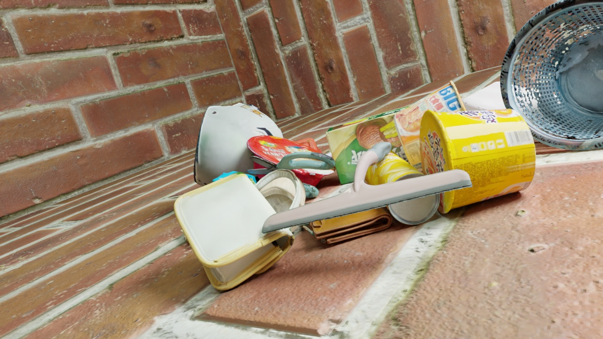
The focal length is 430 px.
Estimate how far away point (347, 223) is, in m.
0.618
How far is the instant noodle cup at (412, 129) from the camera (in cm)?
74.1
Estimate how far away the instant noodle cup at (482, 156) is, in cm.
56.9
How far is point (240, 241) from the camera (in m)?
0.570
